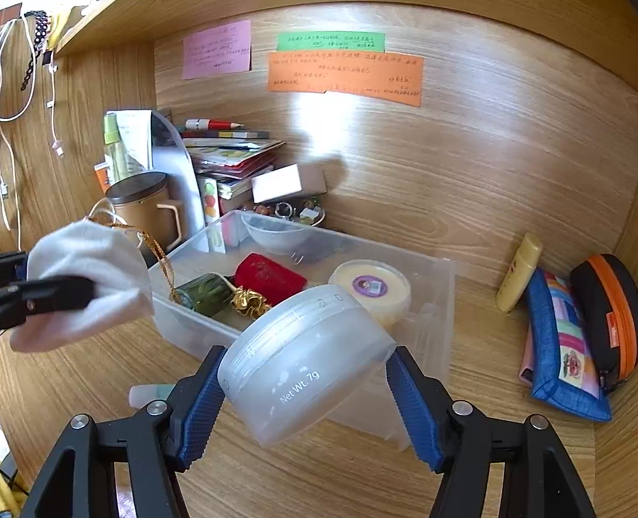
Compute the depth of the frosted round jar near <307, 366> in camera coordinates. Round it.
It's about 8 cm away.
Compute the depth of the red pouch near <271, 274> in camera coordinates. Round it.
It's about 31 cm away.
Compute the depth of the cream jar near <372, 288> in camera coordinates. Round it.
It's about 23 cm away.
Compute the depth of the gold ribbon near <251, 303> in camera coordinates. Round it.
It's about 28 cm away.
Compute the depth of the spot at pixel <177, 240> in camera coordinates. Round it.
It's about 34 cm away.
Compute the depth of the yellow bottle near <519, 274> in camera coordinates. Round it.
It's about 28 cm away.
